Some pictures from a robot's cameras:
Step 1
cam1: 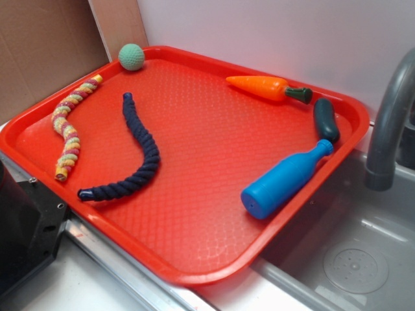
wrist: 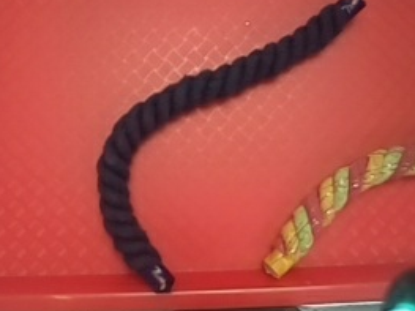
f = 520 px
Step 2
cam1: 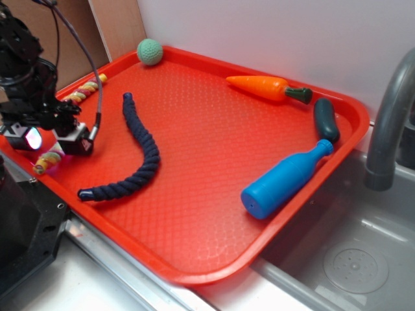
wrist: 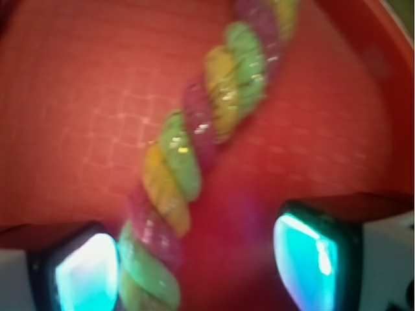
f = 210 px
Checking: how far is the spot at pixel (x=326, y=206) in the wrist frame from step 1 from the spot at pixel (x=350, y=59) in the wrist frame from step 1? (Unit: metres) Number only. 0.087
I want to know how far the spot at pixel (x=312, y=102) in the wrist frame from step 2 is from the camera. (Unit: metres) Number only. 0.081
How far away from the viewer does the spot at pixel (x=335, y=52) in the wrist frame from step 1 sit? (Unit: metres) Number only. 0.301
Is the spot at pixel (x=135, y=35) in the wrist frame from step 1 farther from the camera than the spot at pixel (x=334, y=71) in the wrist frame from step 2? yes
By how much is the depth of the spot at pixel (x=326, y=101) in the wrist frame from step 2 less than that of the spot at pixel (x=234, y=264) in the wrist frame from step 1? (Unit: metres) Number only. 0.203
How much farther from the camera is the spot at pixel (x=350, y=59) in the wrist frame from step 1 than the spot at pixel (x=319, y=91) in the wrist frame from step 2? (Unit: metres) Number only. 0.219
